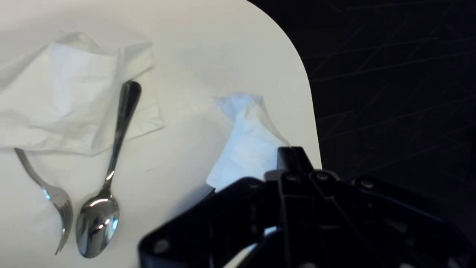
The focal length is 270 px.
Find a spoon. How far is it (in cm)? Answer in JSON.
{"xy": [98, 218], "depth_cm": 27.0}
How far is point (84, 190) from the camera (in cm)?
27.9
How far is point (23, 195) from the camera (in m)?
0.26
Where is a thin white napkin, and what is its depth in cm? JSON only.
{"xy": [61, 80], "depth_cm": 21.9}
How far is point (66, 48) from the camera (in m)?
0.21
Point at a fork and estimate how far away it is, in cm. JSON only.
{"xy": [57, 195], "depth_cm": 26.4}
